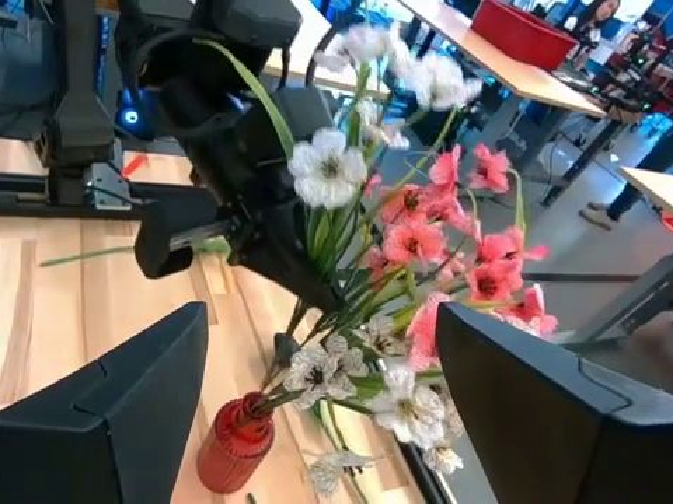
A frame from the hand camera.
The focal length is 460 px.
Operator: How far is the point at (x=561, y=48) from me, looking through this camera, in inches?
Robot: 114.8 inches
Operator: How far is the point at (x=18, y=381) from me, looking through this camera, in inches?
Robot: 17.2 inches
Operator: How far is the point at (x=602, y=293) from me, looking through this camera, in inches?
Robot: 118.2 inches
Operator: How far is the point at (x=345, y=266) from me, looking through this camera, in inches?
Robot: 10.3 inches
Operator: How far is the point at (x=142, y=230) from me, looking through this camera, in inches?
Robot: 10.1 inches
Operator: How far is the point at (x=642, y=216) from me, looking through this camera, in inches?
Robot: 171.5 inches
